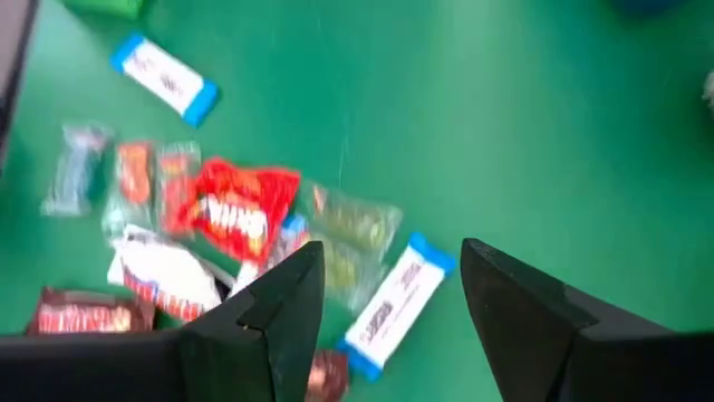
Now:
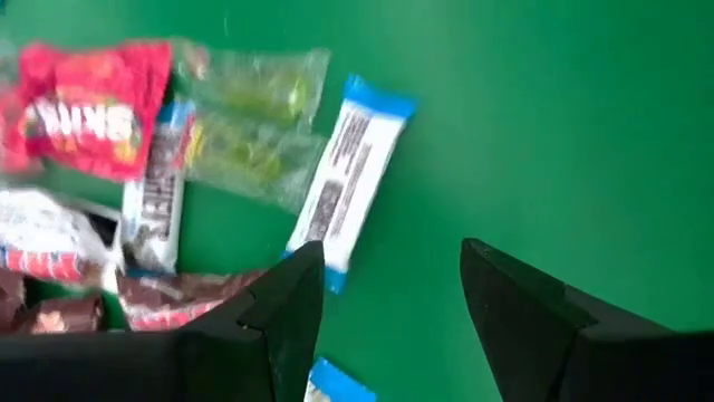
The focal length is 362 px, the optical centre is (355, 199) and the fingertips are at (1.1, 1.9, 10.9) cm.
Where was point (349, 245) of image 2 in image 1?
[390, 349]
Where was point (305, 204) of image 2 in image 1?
[364, 311]
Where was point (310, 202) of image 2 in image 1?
[369, 311]
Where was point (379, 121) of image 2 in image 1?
[428, 268]
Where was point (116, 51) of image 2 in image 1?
[265, 174]
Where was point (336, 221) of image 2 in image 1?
[384, 328]
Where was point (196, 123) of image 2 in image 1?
[306, 236]
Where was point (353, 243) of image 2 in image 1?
[393, 348]
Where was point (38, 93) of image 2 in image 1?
[210, 190]
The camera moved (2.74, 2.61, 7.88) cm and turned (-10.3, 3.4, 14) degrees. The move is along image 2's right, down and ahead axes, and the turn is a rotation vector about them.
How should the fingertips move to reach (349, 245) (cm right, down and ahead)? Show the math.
In image 1: (390, 349)
Lens distortion: small
With the camera's turn undone = (390, 349) rotated by (10.3, -3.4, -14) degrees = (393, 268)
Shift in x = 393 - 349 = 44 px
Pixels from centre = 393 - 355 = 38 px
Depth = (focal length * move right - pixels from centre * move ahead) / shift = (362 * 2.74 - 38 * 7.88) / 44 = (991.88 - 299.44) / 44 = 692.44 / 44 = 15.7 cm
Right of the camera = (x - centre x) * depth / focal length = (349 - 355) * 15.7 / 362 = -0.3 cm
Down from the camera = (y - centre y) * depth / focal length = (245 - 199) * 15.7 / 362 = 2.0 cm
From the fingertips = (right, down, depth) - fingertips = (-0.3, 2.0, 15.7) - (1.1, 1.9, 10.9) = (-1.4, 0.1, 4.8) cm
Between the fingers? no
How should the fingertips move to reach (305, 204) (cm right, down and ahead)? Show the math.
In image 1: (364, 311)
Lens distortion: small
With the camera's turn undone = (364, 311) rotated by (10.3, -3.4, -14) degrees = (361, 241)
Shift in x = 361 - 305 = 56 px
Pixels from centre = 361 - 355 = 6 px
Depth = (focal length * move right - pixels from centre * move ahead) / shift = (362 * 2.74 - 6 * 7.88) / 56 = (991.88 - 47.28) / 56 = 944.6 / 56 = 16.9 cm
Right of the camera = (x - centre x) * depth / focal length = (305 - 355) * 16.9 / 362 = -2.3 cm
Down from the camera = (y - centre y) * depth / focal length = (204 - 199) * 16.9 / 362 = 0.2 cm
From the fingertips = (right, down, depth) - fingertips = (-2.3, 0.2, 16.9) - (1.1, 1.9, 10.9) = (-3.4, -1.7, 6.0) cm
Between the fingers? no
